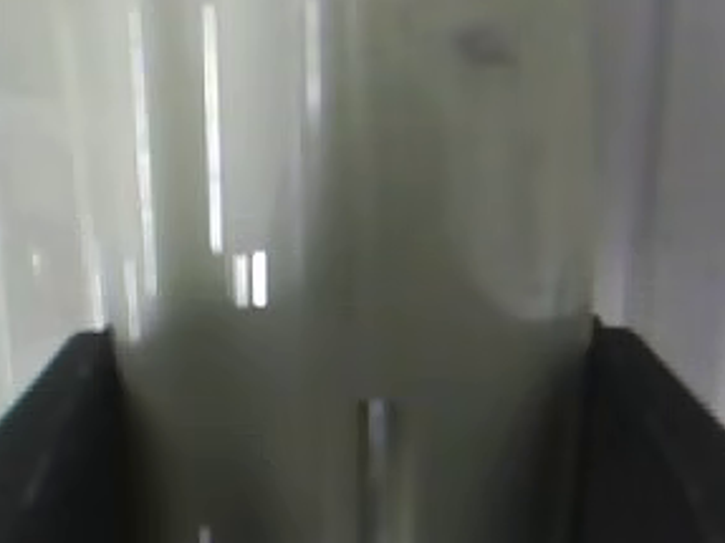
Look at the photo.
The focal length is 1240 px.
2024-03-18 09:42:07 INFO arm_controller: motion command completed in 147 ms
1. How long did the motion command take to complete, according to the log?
The log says it took 147 ms.
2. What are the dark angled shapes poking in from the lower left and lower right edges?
They are most likely the fingers of the gripper.
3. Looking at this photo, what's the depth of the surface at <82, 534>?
About 9.4 centimeters.
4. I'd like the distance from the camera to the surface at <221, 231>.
About 9.7 centimeters.
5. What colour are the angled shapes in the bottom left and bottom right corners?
They are black or very dark grey.
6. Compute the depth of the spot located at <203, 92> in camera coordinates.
About 9.4 centimeters.
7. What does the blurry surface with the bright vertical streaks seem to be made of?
It looks like something smooth and shiny, perhaps metal or glossy plastic, but it is too blurred to be certain.
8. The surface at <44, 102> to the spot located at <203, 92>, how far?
About 3.3 centimeters.
